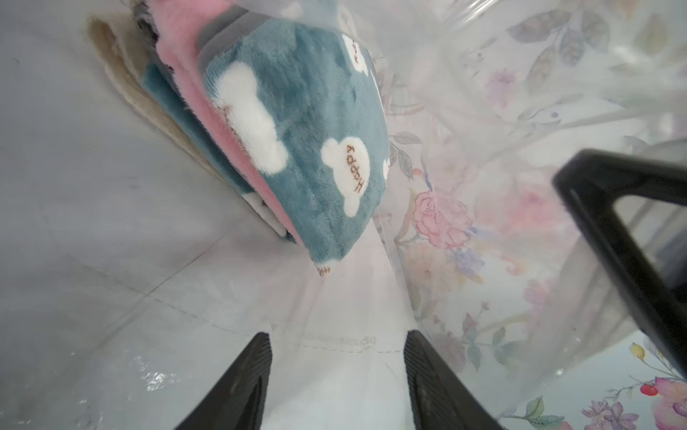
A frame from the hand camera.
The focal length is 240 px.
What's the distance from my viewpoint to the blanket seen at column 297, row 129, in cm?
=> Around 16.7 cm.
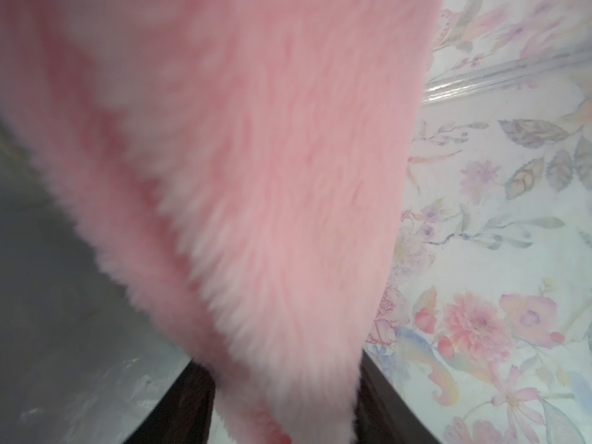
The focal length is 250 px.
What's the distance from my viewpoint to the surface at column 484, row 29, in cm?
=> Around 48.6 cm.
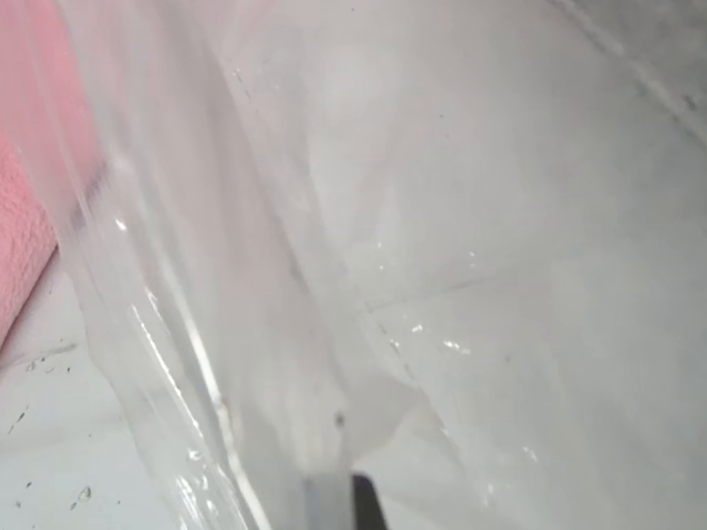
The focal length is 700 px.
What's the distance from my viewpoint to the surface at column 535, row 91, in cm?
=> Around 25.3 cm.
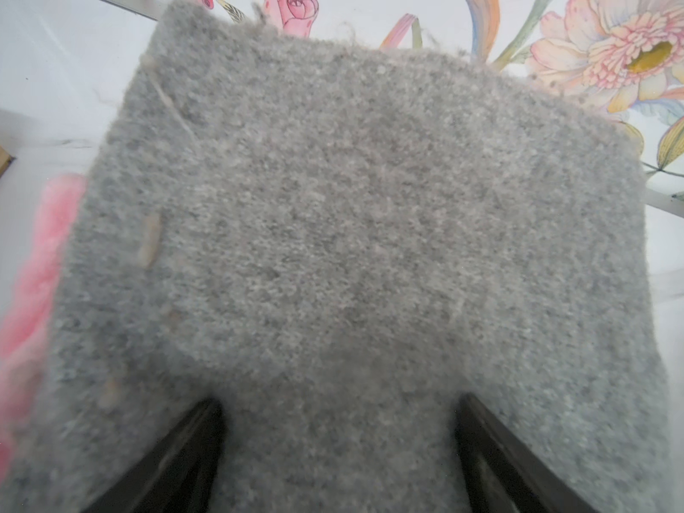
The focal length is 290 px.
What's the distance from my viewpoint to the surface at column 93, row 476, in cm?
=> Around 8.2 cm.
